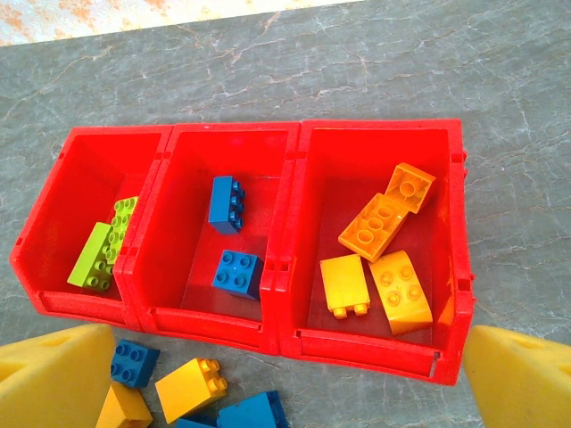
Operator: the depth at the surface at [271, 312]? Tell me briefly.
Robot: Looking through the camera, the surface at [271, 312] is about 24.3 centimetres away.
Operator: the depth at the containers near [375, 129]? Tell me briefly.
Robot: Looking through the camera, the containers near [375, 129] is about 26.7 centimetres away.
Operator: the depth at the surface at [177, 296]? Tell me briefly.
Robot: Looking through the camera, the surface at [177, 296] is about 32.4 centimetres away.
